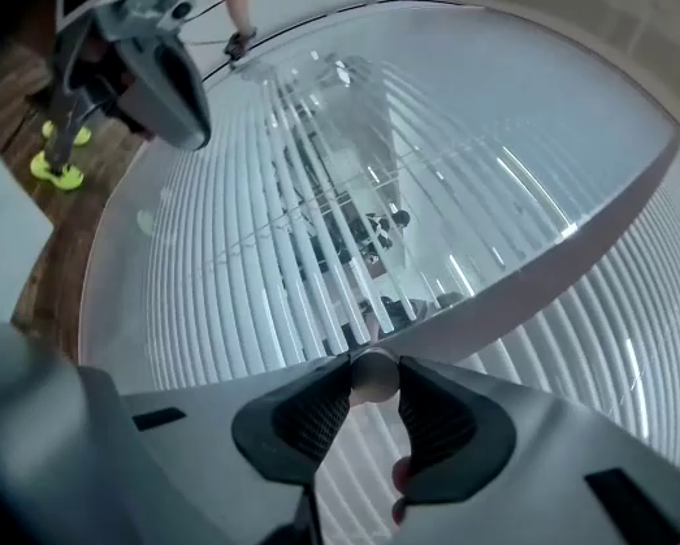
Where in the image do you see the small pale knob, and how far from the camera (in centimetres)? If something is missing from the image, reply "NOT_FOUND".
(x=373, y=376), 11.0 centimetres
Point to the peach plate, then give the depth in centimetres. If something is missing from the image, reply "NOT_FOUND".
NOT_FOUND
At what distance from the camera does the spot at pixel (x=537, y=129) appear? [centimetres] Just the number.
12.8
